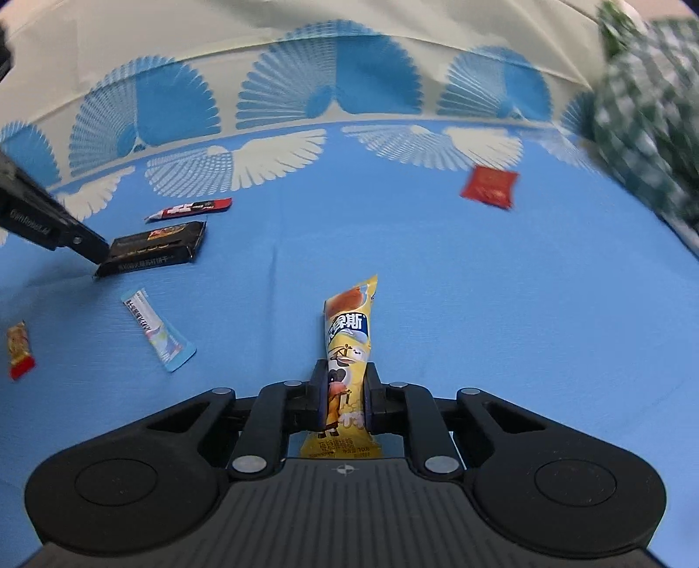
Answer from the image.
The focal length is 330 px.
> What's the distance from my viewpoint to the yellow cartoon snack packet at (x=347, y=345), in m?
0.139 m
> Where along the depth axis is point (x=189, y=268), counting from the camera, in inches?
9.6 in
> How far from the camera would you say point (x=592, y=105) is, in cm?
43.3 cm
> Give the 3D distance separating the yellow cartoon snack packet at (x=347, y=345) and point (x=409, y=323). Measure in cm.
7.0 cm
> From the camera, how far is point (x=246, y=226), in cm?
28.3 cm
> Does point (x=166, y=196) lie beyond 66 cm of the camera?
no
